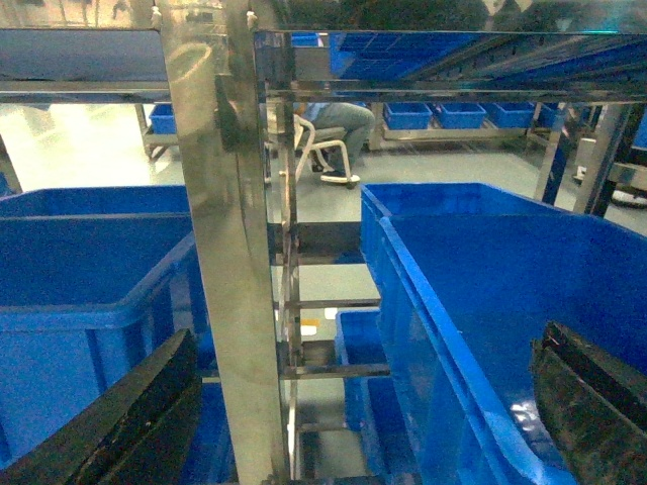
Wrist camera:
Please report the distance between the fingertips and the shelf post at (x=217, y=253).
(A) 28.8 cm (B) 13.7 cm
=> B
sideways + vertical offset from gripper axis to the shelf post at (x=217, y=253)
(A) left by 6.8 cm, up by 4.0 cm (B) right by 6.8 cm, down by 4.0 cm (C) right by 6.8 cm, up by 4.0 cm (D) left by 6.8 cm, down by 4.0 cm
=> D
